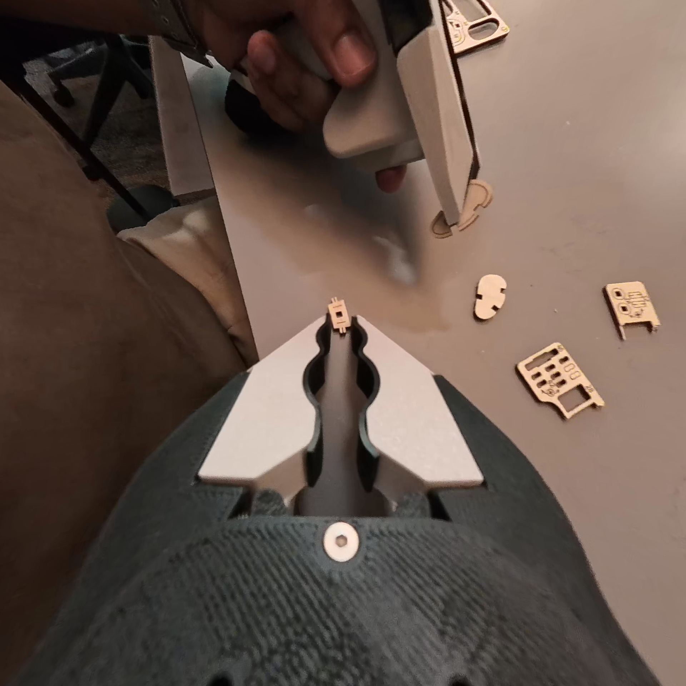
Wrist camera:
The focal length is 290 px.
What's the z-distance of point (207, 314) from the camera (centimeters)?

Around 19.3 centimeters.

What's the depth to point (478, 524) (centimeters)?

Somewhere near 5.6 centimeters.

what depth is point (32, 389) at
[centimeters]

I'd say 10.3 centimeters.

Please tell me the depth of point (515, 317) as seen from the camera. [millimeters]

About 161 millimeters.

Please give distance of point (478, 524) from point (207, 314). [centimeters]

The distance is about 18.8 centimeters.

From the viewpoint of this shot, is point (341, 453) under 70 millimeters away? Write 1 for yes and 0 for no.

0

